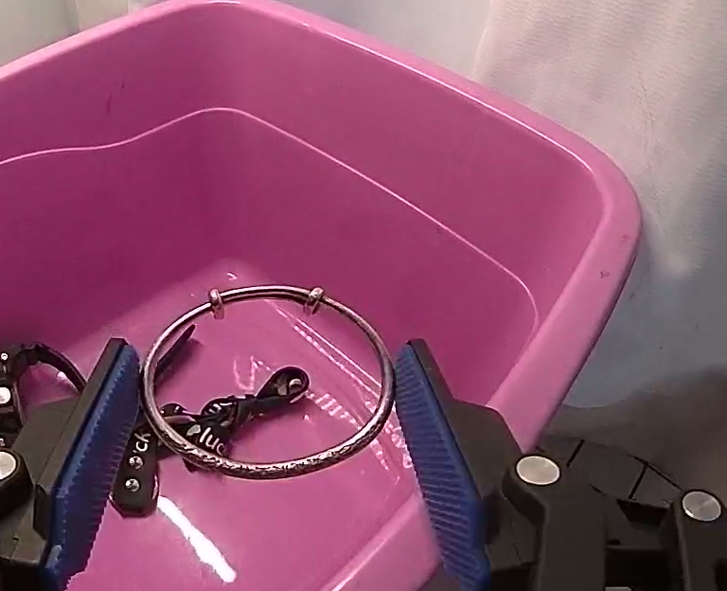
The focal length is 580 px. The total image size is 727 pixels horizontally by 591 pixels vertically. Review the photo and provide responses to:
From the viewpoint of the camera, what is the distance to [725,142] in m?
0.156

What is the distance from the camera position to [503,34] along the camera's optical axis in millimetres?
211

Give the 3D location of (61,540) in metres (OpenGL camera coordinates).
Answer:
(-0.037, -0.033, -0.064)

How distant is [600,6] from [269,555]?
279mm

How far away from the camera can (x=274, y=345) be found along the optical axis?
35.0cm

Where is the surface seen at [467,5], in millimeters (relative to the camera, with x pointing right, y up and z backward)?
(56, 141, -262)

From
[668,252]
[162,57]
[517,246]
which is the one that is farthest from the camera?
[162,57]

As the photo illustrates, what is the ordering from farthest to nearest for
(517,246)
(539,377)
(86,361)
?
(86,361) > (517,246) > (539,377)

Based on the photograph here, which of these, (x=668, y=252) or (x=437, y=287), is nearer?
(x=668, y=252)

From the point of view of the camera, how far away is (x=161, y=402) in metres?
0.316

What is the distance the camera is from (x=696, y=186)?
0.570 feet

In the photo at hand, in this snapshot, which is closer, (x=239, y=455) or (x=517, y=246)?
(x=517, y=246)

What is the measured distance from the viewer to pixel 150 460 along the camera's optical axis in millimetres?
285

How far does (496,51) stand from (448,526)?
0.194m

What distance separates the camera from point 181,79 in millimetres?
280

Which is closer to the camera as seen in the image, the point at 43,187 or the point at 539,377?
the point at 539,377

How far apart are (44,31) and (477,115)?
1.253ft

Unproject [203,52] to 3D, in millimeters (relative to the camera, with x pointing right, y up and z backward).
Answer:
(-81, 126, -276)

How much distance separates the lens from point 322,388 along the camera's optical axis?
337 millimetres

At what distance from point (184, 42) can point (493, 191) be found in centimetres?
17.2

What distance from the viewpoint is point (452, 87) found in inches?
8.81

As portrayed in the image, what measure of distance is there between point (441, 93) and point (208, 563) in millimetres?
246

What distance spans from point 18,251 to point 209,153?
0.123 meters
